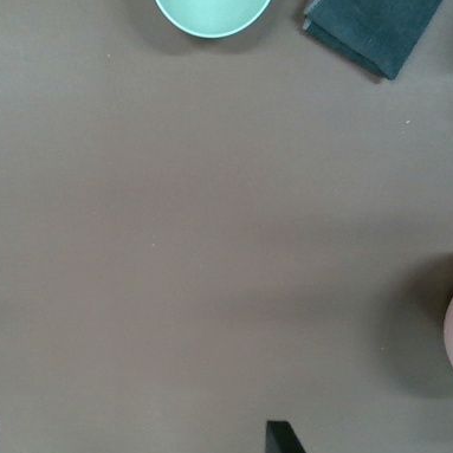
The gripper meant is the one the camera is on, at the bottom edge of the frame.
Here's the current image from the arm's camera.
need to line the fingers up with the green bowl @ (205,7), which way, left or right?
right

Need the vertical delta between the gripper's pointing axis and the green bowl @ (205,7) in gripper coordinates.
up by 28.4 cm

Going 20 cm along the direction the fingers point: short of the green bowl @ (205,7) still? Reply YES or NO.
YES

